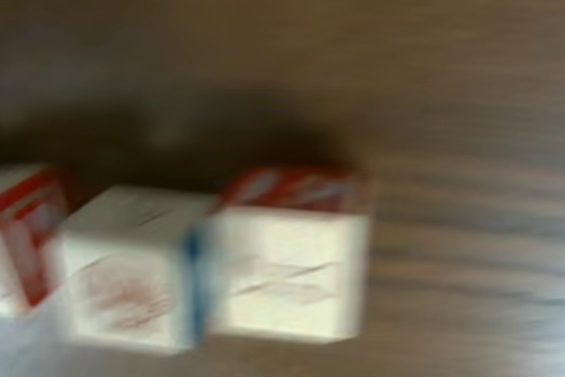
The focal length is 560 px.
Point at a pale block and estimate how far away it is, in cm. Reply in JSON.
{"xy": [127, 253], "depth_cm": 12.3}
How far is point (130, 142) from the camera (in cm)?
14.4
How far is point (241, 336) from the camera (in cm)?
16.7
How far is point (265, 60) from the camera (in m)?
0.131
